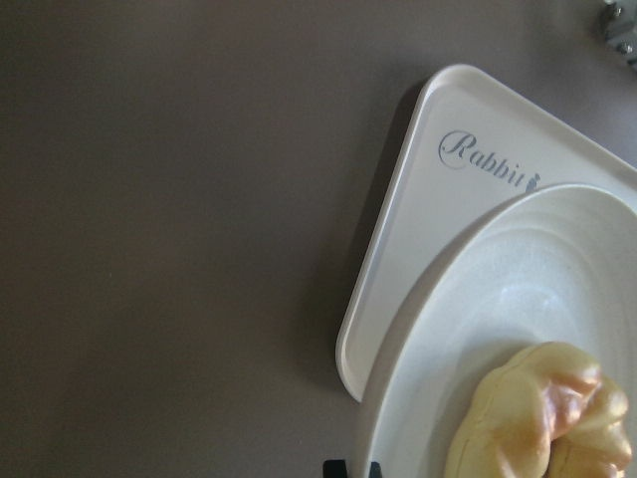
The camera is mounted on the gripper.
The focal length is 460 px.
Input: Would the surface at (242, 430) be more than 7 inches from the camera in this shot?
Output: Yep
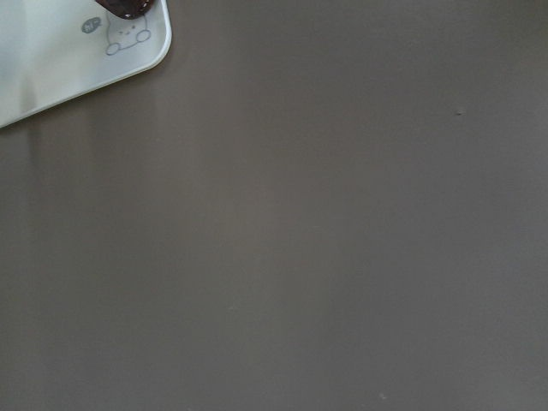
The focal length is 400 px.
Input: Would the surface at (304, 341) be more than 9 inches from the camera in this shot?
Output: Yep
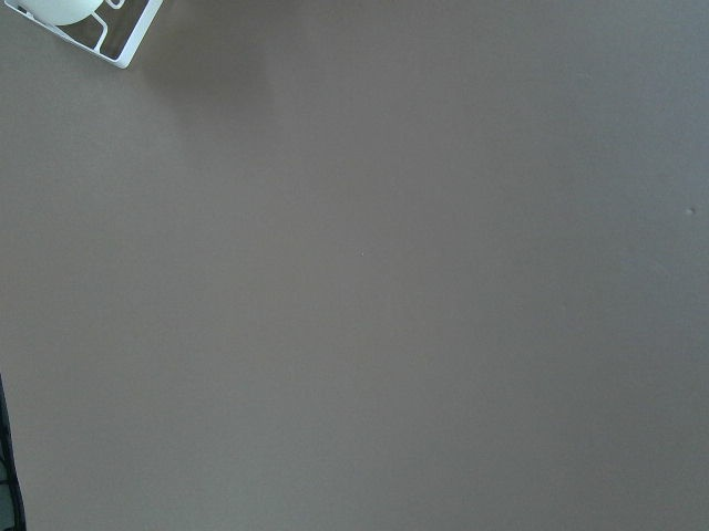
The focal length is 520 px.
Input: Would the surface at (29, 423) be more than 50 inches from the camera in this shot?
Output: Nope
